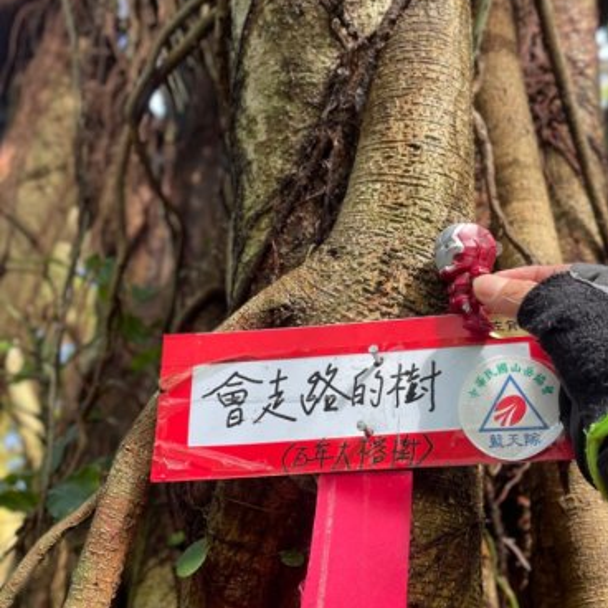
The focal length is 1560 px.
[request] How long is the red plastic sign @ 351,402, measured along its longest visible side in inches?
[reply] 8.5 inches
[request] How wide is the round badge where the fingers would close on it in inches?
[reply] 2.3 inches
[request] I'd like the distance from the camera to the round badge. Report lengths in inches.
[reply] 32.9 inches
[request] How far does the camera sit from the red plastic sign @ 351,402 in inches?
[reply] 33.5 inches
